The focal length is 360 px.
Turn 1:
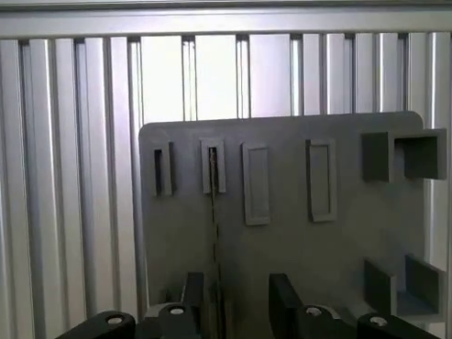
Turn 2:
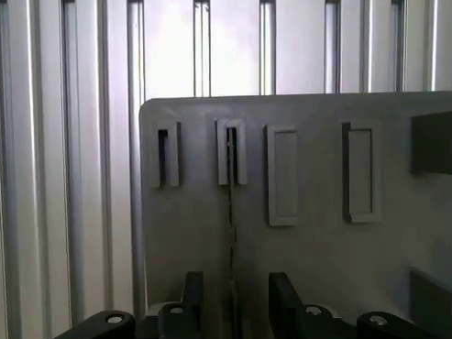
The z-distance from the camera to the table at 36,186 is 21.4 cm.
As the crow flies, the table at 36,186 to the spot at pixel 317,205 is 17.1 cm.
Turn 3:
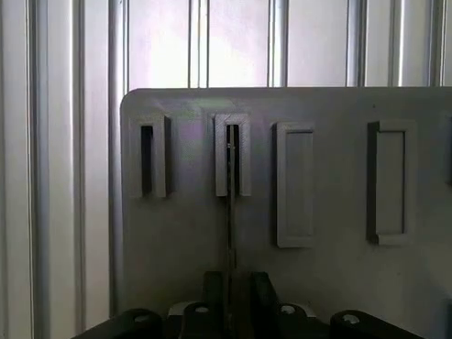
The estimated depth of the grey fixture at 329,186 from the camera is 17.7 cm.
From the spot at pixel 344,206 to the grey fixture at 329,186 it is 1.2 cm.
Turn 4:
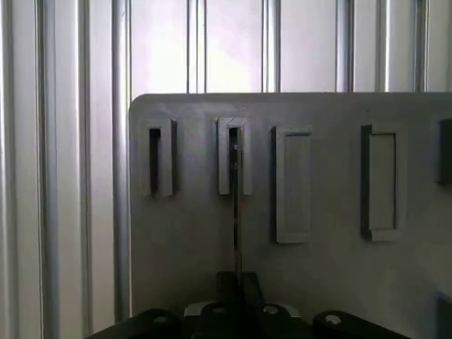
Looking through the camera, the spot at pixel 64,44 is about 18.6 cm away.
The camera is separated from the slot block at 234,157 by 17.5 cm.
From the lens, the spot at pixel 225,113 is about 18.4 cm away.
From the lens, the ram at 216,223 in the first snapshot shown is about 26.1 cm away.
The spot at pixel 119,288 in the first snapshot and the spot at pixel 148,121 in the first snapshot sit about 12.7 cm from each other.
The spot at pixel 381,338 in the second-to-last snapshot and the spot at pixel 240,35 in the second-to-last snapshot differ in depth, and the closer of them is the spot at pixel 381,338 in the second-to-last snapshot.
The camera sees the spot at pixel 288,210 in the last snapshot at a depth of 17.9 cm.
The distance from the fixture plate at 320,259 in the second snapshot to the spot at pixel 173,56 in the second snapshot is 15.1 cm.
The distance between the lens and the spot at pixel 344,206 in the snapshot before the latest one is 17.8 cm.
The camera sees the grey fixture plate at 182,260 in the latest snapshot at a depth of 18.5 cm.
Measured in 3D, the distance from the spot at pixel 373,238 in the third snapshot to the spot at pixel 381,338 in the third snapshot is 9.2 cm.
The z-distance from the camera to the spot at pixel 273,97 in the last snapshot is 18.6 cm.
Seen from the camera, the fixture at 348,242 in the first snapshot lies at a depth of 26.9 cm.
